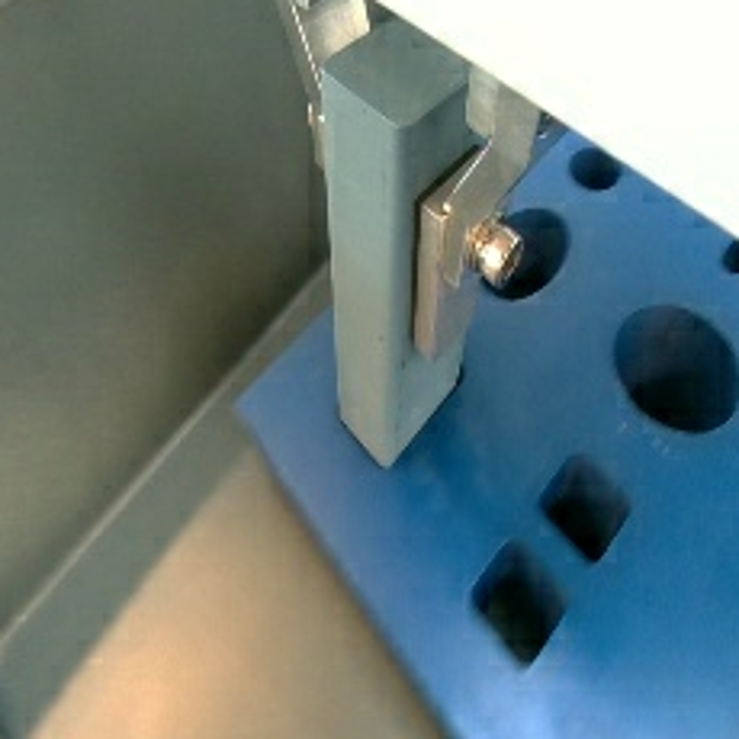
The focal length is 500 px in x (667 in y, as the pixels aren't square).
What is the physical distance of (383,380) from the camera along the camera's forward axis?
144mm

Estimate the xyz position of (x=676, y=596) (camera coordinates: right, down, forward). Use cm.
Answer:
(9.0, 5.0, 14.3)

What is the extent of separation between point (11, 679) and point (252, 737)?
10.5 centimetres

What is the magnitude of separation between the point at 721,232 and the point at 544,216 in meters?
0.069

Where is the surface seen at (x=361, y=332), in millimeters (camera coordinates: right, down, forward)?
(-2, -8, 139)

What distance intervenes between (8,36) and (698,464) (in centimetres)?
25.1

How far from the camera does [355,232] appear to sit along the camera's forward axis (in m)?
0.119

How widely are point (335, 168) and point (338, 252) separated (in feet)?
0.062

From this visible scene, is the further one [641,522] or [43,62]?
[43,62]

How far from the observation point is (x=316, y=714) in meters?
0.185

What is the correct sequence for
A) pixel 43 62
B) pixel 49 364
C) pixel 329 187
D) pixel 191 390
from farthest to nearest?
pixel 191 390 > pixel 49 364 > pixel 43 62 > pixel 329 187

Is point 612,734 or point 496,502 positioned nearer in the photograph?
point 612,734

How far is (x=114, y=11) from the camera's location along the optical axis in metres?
0.188

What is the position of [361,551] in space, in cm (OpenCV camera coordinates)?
(-0.3, 4.4, 16.1)

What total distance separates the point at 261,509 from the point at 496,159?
16.3cm

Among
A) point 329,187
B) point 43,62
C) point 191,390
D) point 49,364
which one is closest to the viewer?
point 329,187

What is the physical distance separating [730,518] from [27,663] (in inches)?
10.45

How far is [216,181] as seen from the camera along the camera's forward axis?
22.9cm

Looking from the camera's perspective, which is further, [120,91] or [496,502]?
[120,91]

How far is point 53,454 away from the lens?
0.209 meters

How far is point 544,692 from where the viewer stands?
13.7 centimetres

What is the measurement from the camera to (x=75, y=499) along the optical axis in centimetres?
21.9

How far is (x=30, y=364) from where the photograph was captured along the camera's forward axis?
0.195 meters
